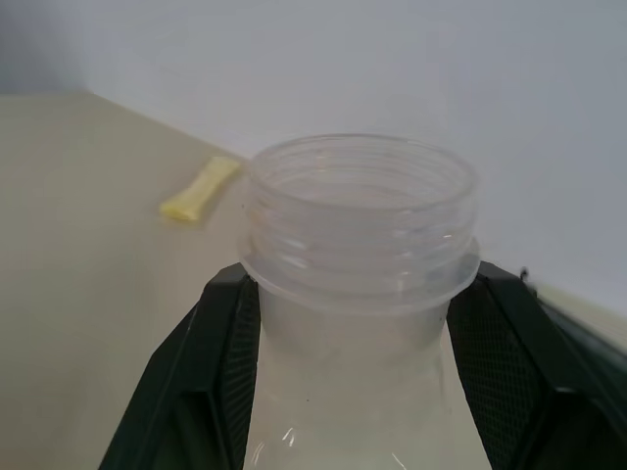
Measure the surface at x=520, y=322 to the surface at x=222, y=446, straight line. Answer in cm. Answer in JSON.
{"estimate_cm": 5.4}
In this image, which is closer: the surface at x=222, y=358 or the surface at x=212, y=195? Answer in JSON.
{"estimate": "surface at x=222, y=358"}
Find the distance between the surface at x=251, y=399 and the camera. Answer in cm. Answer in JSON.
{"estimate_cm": 7.5}
